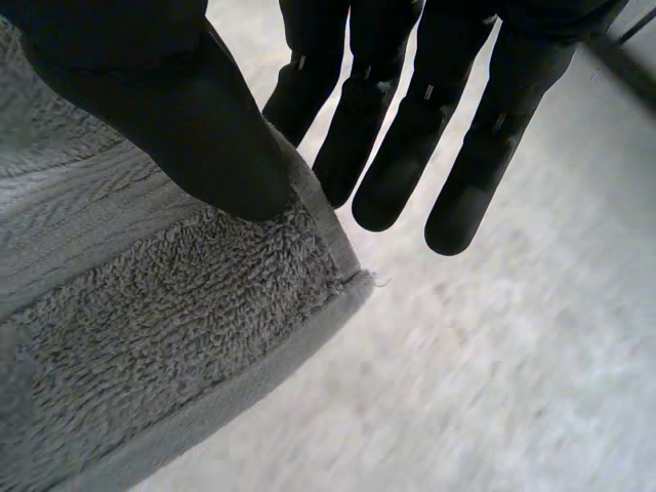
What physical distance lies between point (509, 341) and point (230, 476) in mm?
474

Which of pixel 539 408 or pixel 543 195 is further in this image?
pixel 543 195

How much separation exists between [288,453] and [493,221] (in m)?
0.539

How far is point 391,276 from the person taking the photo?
64.1 centimetres

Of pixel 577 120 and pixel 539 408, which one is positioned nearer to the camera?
pixel 539 408

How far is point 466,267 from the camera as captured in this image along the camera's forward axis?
69.7cm

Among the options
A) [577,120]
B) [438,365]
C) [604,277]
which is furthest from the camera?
[577,120]

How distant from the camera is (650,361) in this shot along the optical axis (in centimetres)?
74.5

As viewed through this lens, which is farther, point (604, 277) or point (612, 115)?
point (612, 115)

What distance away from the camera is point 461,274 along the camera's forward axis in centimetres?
68.7

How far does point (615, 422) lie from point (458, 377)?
30.4cm

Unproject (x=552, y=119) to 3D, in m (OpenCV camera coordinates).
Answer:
(0.541, -0.292, 0.948)

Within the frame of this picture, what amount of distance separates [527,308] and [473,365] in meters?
0.166

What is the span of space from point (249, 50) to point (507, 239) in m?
0.589

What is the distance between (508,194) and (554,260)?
15.3 cm

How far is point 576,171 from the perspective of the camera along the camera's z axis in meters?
0.898

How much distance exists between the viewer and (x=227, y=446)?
0.478 metres

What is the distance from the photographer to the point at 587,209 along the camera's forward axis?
85.8cm

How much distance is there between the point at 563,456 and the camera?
61.2cm

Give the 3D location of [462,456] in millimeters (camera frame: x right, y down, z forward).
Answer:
(194, 301, 563)

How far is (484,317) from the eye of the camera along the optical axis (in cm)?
66.8

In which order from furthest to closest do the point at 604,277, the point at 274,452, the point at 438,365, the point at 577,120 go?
1. the point at 577,120
2. the point at 604,277
3. the point at 438,365
4. the point at 274,452

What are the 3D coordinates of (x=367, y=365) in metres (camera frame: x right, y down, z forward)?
(0.061, 0.174, 0.571)
